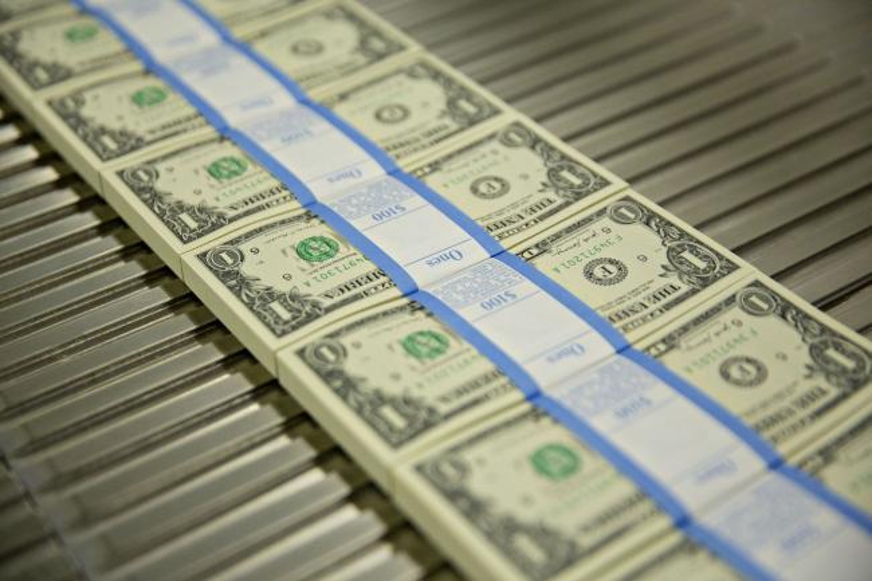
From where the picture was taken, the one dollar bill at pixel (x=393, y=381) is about 543 mm away.
